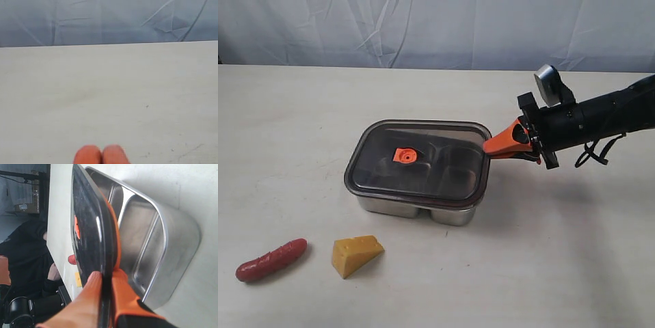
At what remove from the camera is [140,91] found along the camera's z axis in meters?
0.54

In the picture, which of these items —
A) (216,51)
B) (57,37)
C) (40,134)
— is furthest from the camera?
(57,37)

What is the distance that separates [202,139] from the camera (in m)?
0.43

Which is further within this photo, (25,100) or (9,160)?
(25,100)

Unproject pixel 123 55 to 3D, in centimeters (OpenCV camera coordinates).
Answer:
(2.8, -5.2, 66.0)

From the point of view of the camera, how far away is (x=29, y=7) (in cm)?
71.6

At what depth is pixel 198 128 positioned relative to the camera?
17.75 inches

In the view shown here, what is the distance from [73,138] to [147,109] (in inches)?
4.74

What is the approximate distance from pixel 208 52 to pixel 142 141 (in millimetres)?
307

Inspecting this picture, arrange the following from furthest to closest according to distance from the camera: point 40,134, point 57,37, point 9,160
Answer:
point 57,37
point 40,134
point 9,160

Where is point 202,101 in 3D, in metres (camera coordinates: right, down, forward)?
(0.139, 0.029, 0.509)

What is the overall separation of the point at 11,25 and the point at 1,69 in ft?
0.51

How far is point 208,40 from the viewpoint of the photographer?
766 millimetres

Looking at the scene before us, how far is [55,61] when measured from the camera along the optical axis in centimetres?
64.7

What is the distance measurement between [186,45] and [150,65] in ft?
0.40

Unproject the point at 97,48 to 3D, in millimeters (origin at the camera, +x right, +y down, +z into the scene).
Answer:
(-24, -70, 697)

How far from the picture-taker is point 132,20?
2.414ft

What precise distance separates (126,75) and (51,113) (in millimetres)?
162

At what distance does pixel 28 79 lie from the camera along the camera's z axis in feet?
1.91

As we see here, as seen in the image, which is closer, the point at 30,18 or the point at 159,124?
the point at 159,124

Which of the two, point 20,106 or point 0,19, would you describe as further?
point 0,19

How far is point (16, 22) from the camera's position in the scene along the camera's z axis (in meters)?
0.73

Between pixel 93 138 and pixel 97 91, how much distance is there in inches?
4.70
